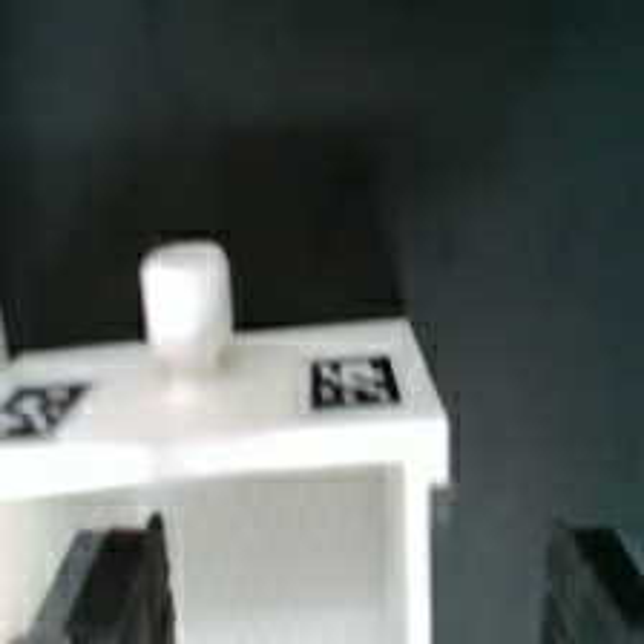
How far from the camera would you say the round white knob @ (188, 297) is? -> 9.9 centimeters
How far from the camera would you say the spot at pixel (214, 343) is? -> 10.4 centimeters
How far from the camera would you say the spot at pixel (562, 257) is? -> 13.2 centimeters
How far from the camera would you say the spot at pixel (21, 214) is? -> 12.8 centimeters
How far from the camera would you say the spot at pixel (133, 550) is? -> 7.5 centimeters
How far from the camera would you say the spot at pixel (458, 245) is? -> 13.1 centimeters
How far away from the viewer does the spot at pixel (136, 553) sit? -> 7.4 centimeters
